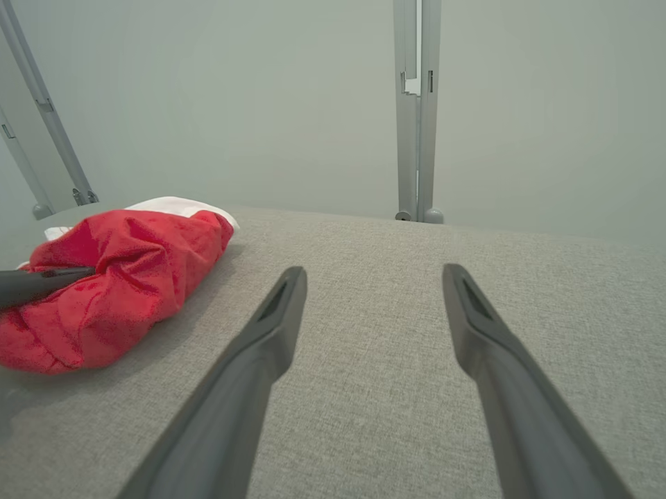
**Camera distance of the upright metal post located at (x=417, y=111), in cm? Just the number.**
61.7

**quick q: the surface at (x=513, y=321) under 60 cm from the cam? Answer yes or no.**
yes

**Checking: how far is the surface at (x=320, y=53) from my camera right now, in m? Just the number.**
0.630

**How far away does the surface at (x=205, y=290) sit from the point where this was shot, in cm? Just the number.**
30.2

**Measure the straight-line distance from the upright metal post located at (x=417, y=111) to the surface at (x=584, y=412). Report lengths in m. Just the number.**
0.565

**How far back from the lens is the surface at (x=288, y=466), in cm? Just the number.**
16.8

